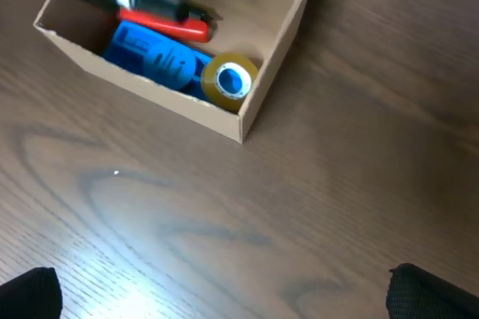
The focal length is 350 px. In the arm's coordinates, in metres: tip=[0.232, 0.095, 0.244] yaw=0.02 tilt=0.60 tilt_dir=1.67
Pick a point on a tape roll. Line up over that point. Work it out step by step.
Tape roll: at (229, 74)
Where the gripper would land: (236, 242)
Offset right in the picture ≈ -0.006 m
Offset up in the picture ≈ 0.159 m
Picture right, in the arm's axes = (cos(yaw), sin(yaw)) = (cos(0.02), sin(0.02)) = (1.000, 0.020)
Picture up, in the arm's axes = (-sin(yaw), cos(yaw)) = (-0.020, 1.000)
Move = offset right · picture right + offset up · picture up = -0.006 · (1.000, 0.020) + 0.159 · (-0.020, 1.000) = (-0.009, 0.159) m
Goal = tip + move = (0.232, 0.095) + (-0.009, 0.159) = (0.223, 0.254) m
Length of the move = √((-0.009)² + 0.159²) = 0.159 m
Already lined up (within 0.02 m)? 0.159 ≥ 0.02, so no
